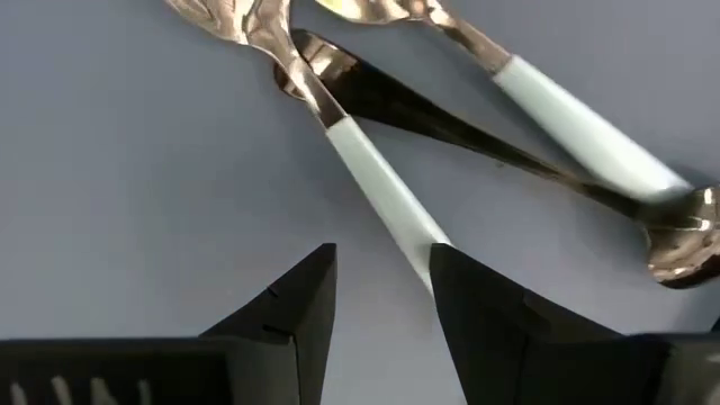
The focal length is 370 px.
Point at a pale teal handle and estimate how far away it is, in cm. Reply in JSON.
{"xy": [383, 192], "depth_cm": 11.1}
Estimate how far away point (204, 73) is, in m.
0.10
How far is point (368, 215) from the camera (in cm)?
12.6
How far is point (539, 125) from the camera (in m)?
0.11
